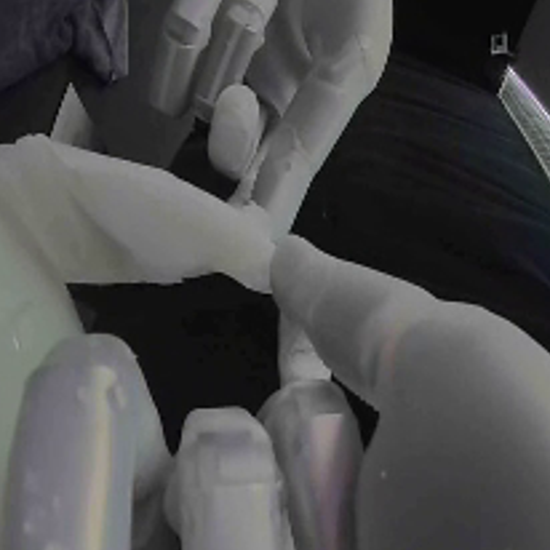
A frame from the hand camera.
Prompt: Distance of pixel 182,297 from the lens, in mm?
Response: 822 millimeters.

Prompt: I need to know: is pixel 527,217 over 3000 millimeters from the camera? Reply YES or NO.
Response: NO.

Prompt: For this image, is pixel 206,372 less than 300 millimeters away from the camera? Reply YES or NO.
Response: NO.

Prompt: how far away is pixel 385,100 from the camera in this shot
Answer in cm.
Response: 167.0 centimeters.

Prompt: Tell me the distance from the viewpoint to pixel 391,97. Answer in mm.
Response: 1702 millimeters.

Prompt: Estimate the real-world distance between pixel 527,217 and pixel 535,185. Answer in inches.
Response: 13.3 inches.

